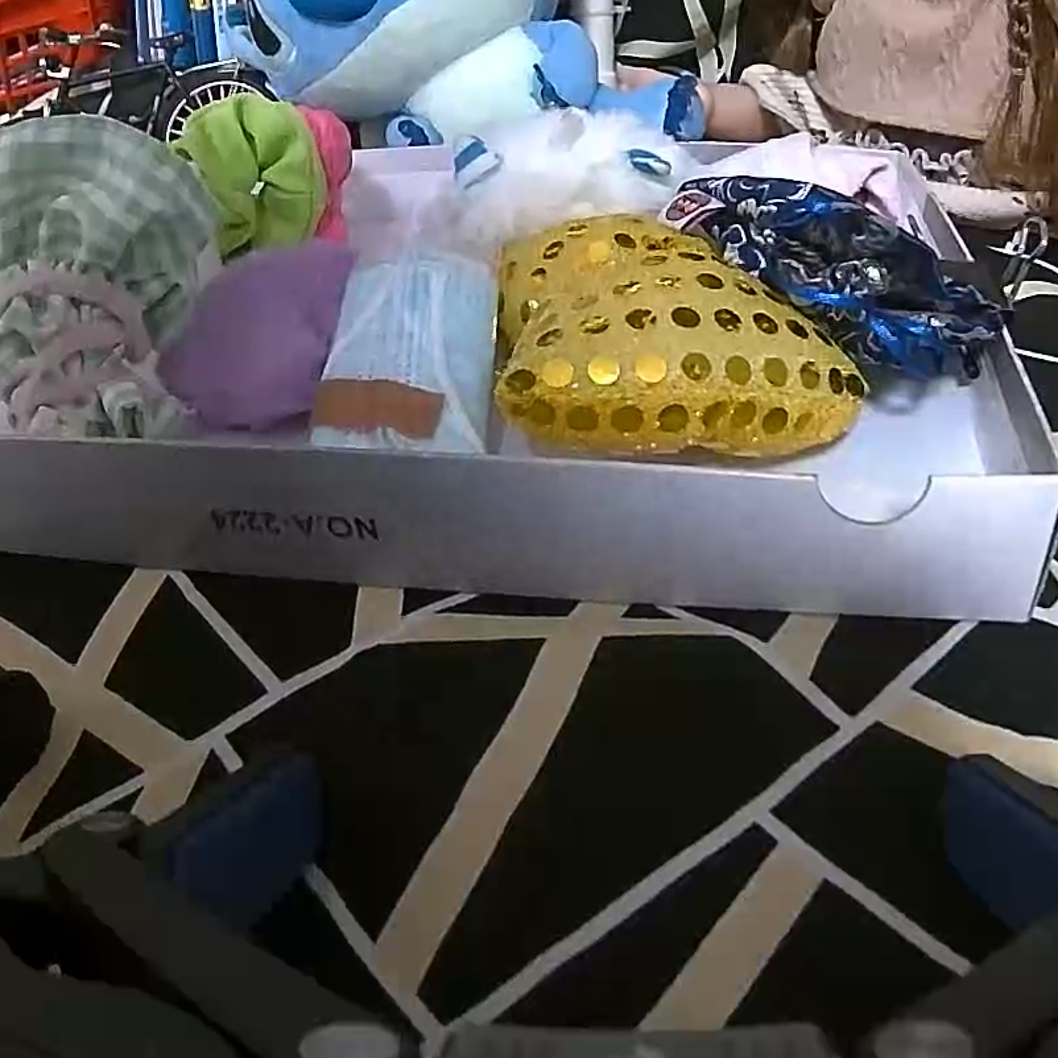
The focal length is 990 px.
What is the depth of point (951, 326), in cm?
20.7
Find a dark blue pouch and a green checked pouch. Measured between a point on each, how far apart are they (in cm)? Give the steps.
Dark blue pouch: pixel (851, 269), depth ≈ 20.3 cm
Green checked pouch: pixel (58, 244), depth ≈ 19.0 cm
Gap across the image ≈ 17.9 cm
Depth gap = 20.3 − 19.0 = 1.3 cm
Straight-line distance = √(gap across the image² + depth gap²) = √(17.9² + 1.3²) = 17.9 cm
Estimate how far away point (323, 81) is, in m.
0.350
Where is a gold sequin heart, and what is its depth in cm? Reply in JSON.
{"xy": [665, 347], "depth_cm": 18.9}
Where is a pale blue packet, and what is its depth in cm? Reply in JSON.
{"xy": [401, 347], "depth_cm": 21.6}
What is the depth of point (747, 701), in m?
0.169
